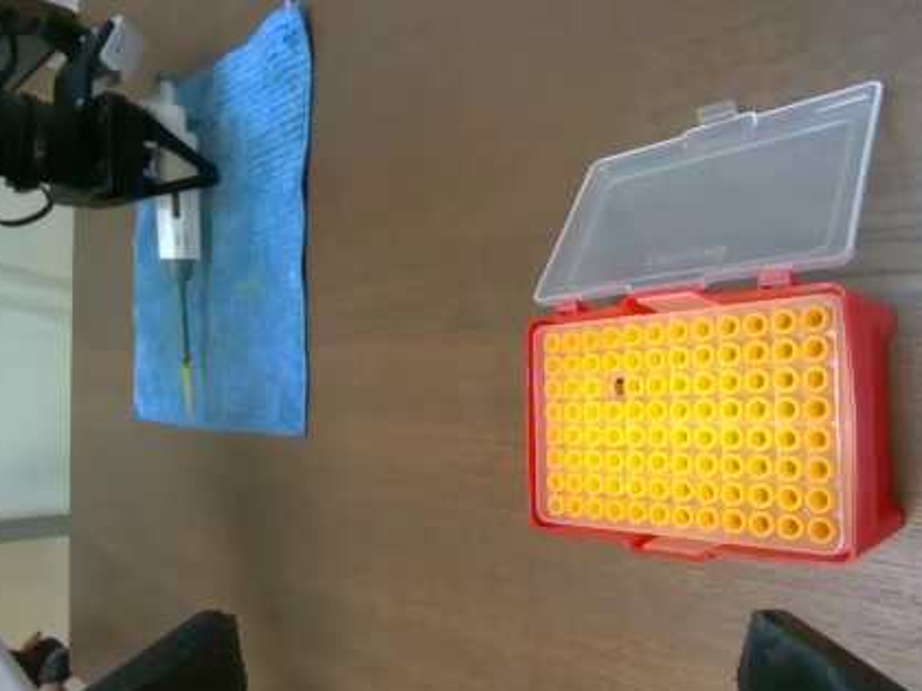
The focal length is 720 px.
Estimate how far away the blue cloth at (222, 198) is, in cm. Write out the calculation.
True size ≈ 29.8 cm
Opposite edges: (219, 428), (224, 57)
Size in the image = √((224 - 219)² + (428 - 57)²) = 371 px
Distance = focal length × true size / size in the image = 720 × 29.8 / 371 = 57.8 cm
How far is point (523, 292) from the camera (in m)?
0.366
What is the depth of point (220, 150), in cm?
57.8
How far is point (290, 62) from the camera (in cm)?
50.2
